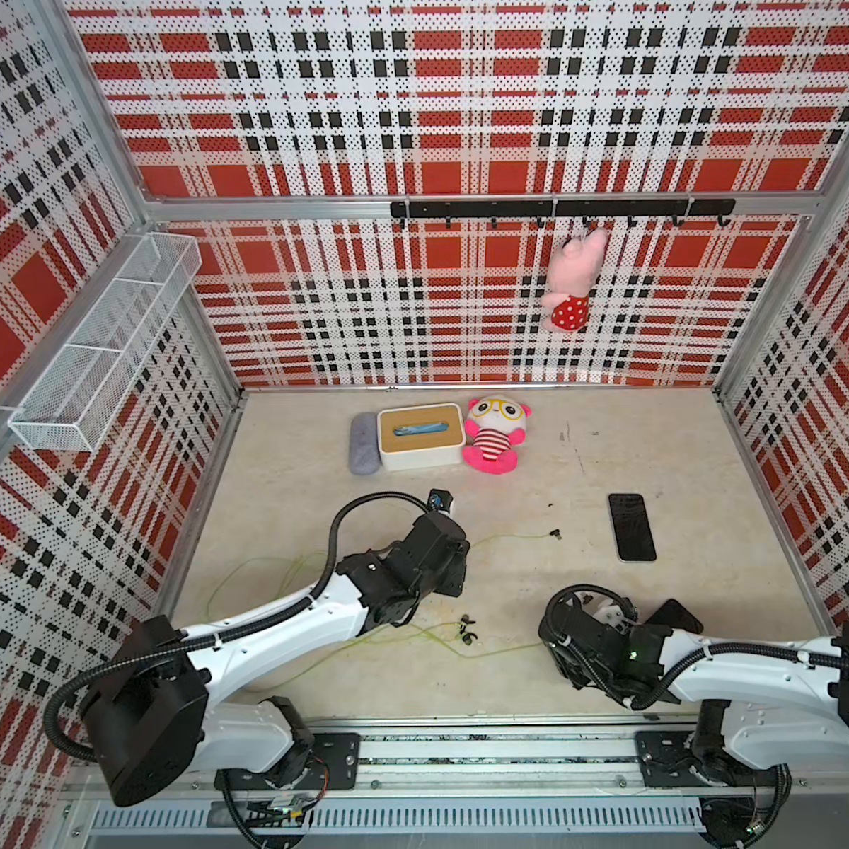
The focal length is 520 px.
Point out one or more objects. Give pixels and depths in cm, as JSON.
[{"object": "black hook rail", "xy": [443, 210], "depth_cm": 90.1}, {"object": "pink pig plush hanging", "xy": [574, 264], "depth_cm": 92.7}, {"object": "metal base rail", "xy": [360, 779], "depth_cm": 73.8}, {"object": "pink owl plush toy", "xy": [497, 424], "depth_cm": 108.1}, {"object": "grey oval pad", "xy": [365, 458], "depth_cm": 106.8}, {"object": "white wire mesh basket", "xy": [71, 410], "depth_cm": 69.3}]
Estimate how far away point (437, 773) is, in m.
0.745
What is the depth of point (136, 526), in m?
0.905
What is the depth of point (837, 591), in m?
0.919
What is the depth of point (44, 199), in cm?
71.8
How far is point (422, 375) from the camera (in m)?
1.277
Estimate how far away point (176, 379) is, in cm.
105.4
